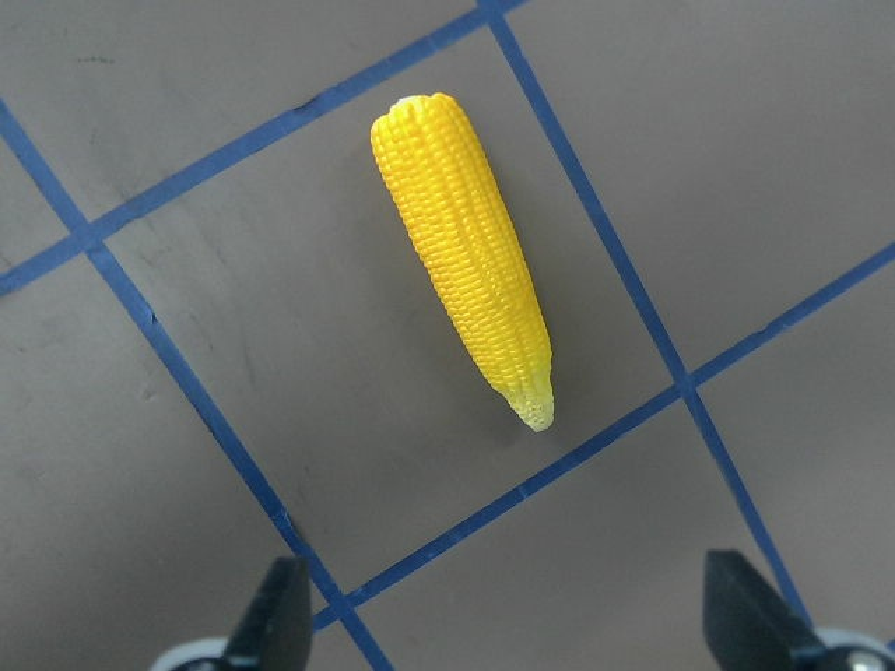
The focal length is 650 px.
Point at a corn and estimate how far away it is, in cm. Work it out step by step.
Pixel: (427, 150)
Opposite edges: (404, 100), (550, 422)
Apparent size = √((550 − 404)² + (422 − 100)²) = 354 px
Physical size ≈ 18.0 cm
Depth = focal length × physical size ÷ apparent size = 650 × 18.0 ÷ 354 = 33.1 cm
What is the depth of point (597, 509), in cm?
38.9
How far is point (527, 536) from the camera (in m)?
0.38
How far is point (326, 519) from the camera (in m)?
0.36
